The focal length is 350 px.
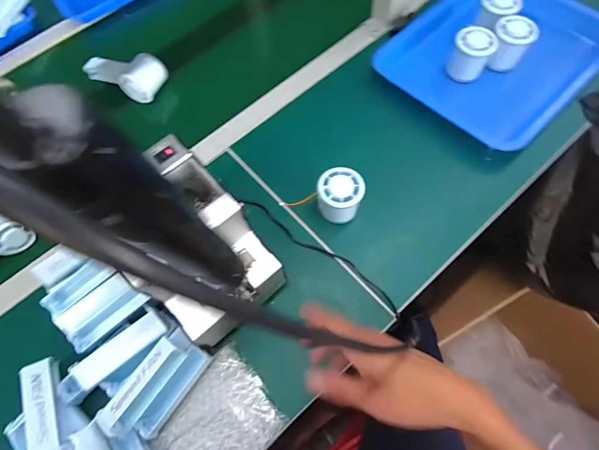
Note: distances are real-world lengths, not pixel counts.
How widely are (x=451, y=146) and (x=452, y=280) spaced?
46.8 centimetres

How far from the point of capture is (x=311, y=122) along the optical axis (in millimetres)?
559

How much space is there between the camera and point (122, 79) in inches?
22.21

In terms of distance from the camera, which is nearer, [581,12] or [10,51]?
[581,12]

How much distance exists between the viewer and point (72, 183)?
0.346 ft

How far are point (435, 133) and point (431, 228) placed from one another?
148mm

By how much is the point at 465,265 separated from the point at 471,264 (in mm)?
13

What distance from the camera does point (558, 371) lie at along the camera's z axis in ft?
2.980

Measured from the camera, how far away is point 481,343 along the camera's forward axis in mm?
1041

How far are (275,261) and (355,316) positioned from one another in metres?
0.135

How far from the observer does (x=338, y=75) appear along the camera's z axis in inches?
22.48

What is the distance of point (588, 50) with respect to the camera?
0.580 m

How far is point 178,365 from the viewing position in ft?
1.249

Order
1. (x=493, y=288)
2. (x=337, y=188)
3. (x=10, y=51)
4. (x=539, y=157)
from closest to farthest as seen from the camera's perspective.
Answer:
1. (x=337, y=188)
2. (x=539, y=157)
3. (x=10, y=51)
4. (x=493, y=288)

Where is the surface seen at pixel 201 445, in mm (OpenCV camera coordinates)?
(-109, 245, 382)

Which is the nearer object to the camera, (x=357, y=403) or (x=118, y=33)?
(x=357, y=403)

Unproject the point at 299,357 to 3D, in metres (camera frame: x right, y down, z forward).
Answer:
(-0.001, 0.165, 0.431)

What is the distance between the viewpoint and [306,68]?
60.3cm

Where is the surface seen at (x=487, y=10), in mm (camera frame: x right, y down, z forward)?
(300, -343, 565)

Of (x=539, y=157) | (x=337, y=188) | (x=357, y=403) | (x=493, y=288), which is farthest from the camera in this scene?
(x=493, y=288)

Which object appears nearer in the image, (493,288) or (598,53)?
(598,53)

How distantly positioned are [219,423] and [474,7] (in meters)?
0.743

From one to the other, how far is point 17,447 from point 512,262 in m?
0.931
